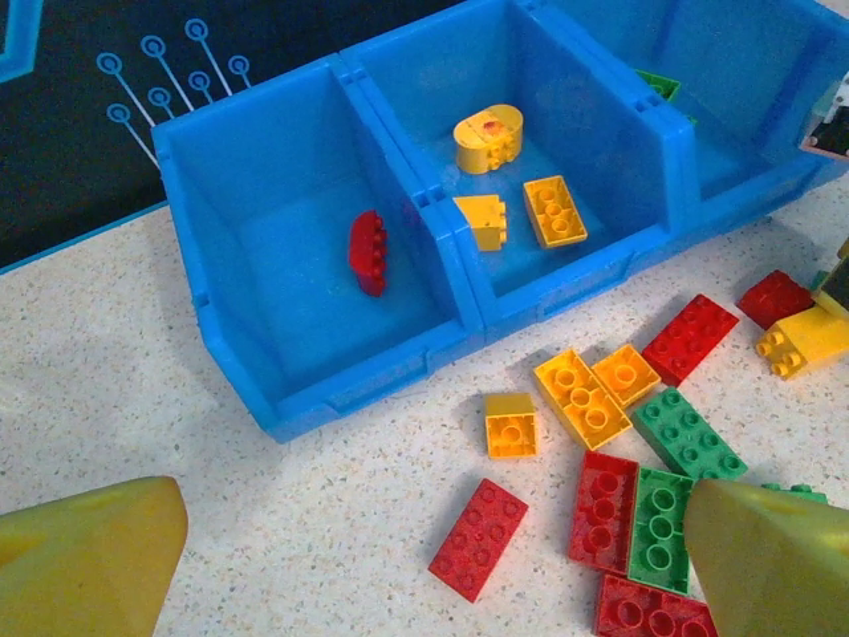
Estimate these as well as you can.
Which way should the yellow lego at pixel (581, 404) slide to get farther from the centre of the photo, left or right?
right
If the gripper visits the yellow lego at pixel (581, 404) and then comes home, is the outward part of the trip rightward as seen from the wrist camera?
yes
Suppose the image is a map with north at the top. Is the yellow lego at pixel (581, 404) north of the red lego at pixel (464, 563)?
yes
